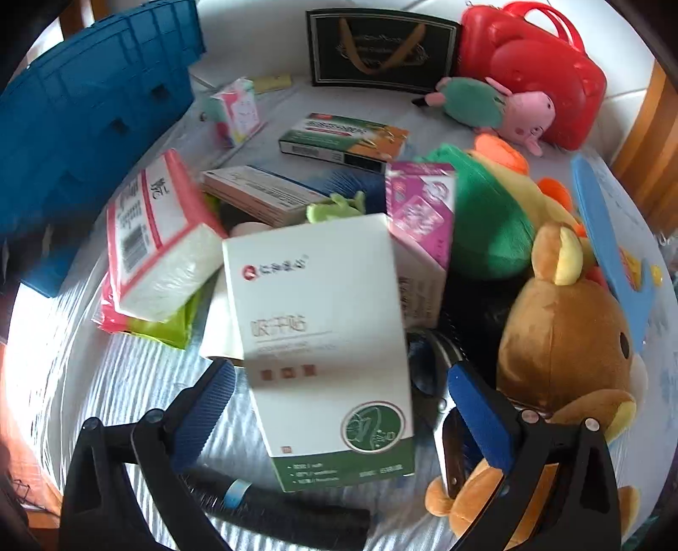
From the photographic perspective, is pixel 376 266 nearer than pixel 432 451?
Yes

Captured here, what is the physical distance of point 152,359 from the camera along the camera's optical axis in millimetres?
177

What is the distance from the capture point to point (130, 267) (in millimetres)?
118

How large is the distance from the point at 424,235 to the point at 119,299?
0.551ft

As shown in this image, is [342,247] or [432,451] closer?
[342,247]

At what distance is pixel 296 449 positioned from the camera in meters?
0.11

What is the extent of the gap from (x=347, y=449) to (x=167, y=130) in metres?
0.59

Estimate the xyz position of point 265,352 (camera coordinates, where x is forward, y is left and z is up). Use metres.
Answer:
(0.108, 0.032, -0.028)

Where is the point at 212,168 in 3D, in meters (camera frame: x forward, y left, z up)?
(0.284, 0.163, 0.152)

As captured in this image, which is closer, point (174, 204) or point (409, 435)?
point (409, 435)

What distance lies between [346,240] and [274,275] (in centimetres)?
3.4

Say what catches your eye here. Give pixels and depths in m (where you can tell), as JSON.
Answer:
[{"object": "green plush", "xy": [487, 221]}, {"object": "brown bear plush", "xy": [568, 339]}, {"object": "pink box", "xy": [419, 208], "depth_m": 0.103}]

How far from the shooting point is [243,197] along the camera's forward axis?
199 millimetres

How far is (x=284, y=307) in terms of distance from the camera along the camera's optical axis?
0.356 ft

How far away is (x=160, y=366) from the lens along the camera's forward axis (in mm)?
175

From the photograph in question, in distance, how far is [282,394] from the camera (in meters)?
0.11

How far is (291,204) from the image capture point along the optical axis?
0.636 ft

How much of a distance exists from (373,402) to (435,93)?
0.42 meters
